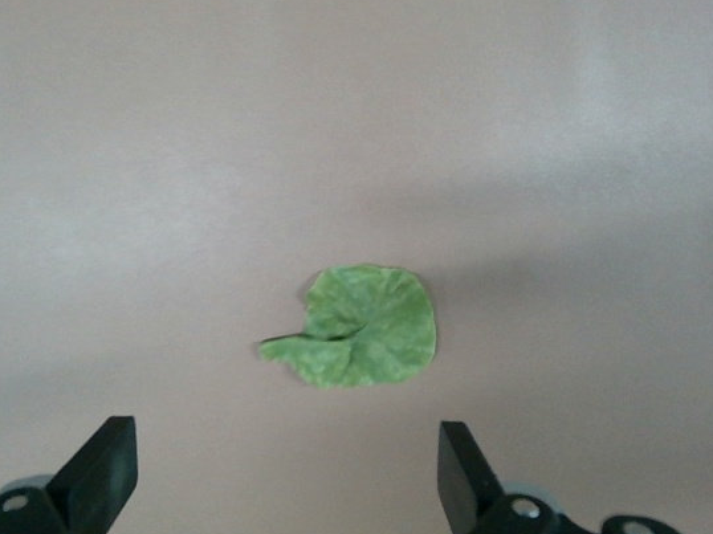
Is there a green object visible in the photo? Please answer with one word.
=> Yes
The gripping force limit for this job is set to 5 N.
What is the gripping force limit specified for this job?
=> The gripping force limit is 5 N.
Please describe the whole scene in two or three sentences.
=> A single green, leaf-shaped item rests on a plain, light greyish-beige surface with soft highlights and faint shadows. Two black gripper fingers extend into view from the bottom of the image, and neither is touching the item.
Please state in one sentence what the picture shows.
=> The picture shows a green, leaf-like object lying on a plain, pale surface, with two dark gripper fingers at the lower edge.
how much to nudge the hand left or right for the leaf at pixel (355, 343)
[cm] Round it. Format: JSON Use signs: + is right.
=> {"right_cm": 4}
